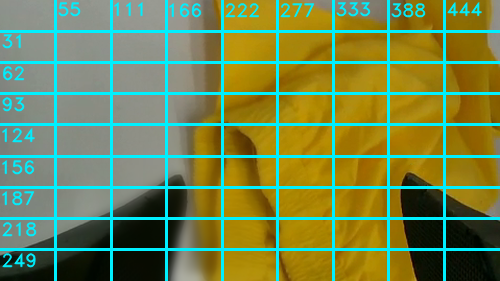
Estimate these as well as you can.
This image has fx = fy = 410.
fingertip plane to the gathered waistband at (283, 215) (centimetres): 7.2
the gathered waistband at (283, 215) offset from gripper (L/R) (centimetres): left: 0.6
